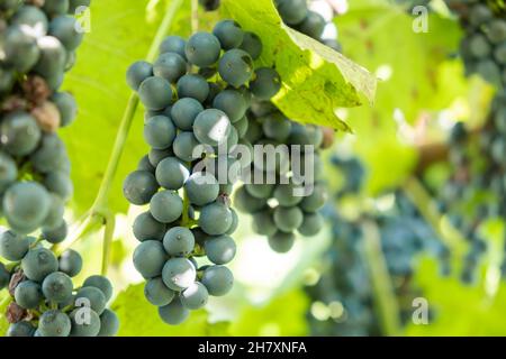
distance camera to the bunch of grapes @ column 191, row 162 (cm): 53
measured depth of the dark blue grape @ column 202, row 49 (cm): 54
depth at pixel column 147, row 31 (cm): 66
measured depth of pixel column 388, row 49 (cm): 79
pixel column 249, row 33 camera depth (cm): 57
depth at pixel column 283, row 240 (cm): 62
